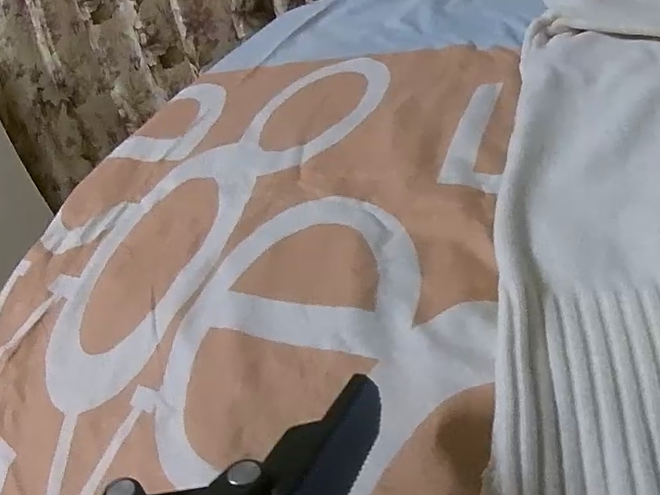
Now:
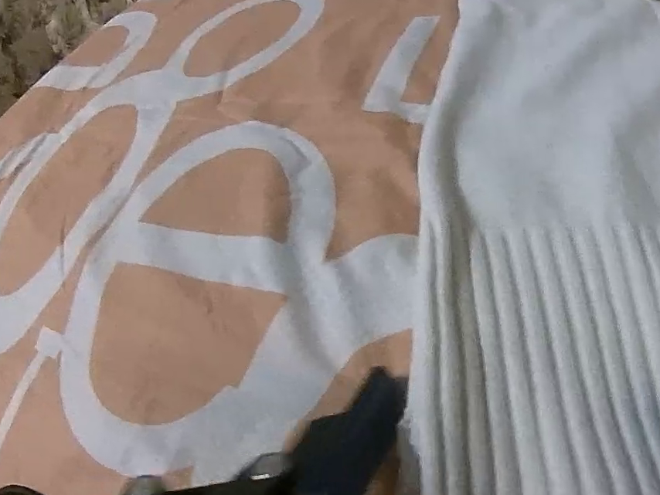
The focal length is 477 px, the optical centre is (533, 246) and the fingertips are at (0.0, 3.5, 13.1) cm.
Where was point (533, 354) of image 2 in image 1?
[602, 405]
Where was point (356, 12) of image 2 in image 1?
[422, 83]
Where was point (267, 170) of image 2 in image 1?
[351, 243]
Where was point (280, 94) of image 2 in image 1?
[356, 169]
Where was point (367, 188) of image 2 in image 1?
[448, 258]
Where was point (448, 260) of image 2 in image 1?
[525, 323]
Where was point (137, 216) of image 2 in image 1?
[227, 285]
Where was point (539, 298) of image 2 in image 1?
[608, 354]
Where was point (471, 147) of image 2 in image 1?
[542, 215]
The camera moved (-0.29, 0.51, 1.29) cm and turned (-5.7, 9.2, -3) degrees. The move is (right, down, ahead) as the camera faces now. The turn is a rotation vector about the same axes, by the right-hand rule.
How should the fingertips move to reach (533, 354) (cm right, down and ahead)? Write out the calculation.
Same point in image 1: (602, 405)
Lens distortion: too large to triangulate
Estimated depth ≈ 12.6 cm
Right of the camera = (x − centre x) × depth ÷ focal length = (533 − 533) × 12.6 ÷ 477 = 0.0 cm
Down from the camera = (y − centre y) × depth ÷ focal length = (354 − 246) × 12.6 ÷ 477 = 2.9 cm
From the fingertips = (right, down, depth) − fingertips = (0.0, 2.9, 12.6) − (0.0, 3.5, 13.1) = (0.0, -0.6, -0.5) cm
Between the fingers? yes
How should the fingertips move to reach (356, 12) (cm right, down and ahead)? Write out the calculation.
Same point in image 1: (422, 83)
Lens distortion: too large to triangulate
Estimated depth ≈ 26.4 cm
Right of the camera ≈ -11.3 cm
Down from the camera ≈ -15.0 cm
From the fingertips = (right, down, depth) − fingertips = (-11.3, -15.0, 26.4) − (0.0, 3.5, 13.1) = (-11.3, -18.5, 13.3) cm
Between the fingers? no
